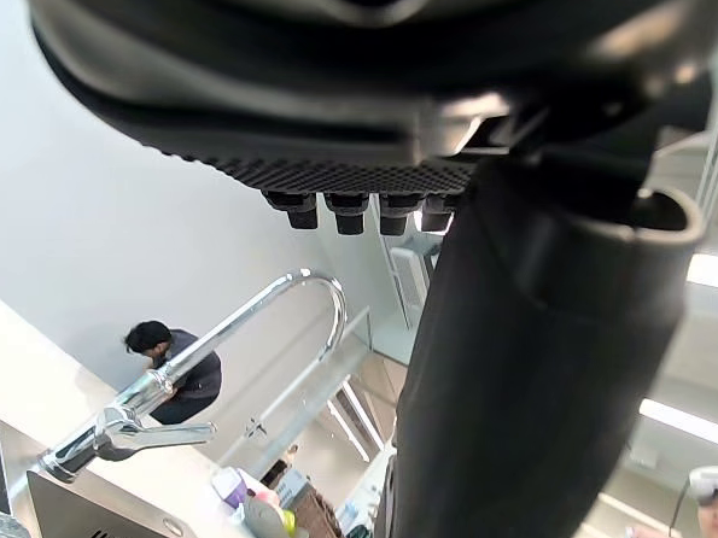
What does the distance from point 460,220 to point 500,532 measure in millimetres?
55

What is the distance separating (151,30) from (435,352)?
0.196 ft

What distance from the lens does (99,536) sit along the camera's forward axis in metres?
0.41

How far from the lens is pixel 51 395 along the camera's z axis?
0.61 metres

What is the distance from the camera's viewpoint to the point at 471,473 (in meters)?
0.06

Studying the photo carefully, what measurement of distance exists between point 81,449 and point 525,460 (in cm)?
48.7

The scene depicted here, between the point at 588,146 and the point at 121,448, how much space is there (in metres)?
0.48

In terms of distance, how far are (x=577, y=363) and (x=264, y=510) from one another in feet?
3.43

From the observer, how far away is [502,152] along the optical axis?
56 millimetres

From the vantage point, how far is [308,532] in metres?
0.95

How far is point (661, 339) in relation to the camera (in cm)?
4.9

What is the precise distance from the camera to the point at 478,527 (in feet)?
0.20

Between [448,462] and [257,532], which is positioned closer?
[448,462]

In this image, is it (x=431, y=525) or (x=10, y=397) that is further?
(x=10, y=397)

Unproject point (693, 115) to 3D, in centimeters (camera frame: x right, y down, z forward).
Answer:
(4.3, -2.0, 4.6)

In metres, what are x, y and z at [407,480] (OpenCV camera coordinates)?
(0.010, 0.044, 0.072)

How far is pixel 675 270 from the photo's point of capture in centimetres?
4.6

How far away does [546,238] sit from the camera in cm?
4.8

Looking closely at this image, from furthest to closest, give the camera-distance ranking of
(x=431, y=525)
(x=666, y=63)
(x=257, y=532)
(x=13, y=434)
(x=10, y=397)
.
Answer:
(x=257, y=532)
(x=10, y=397)
(x=13, y=434)
(x=431, y=525)
(x=666, y=63)

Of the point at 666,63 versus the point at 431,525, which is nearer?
the point at 666,63

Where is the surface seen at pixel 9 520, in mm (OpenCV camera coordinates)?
(-262, 188, 259)

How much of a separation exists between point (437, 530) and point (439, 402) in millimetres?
28

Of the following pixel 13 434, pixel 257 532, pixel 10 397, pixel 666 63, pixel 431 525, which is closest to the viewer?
pixel 666 63
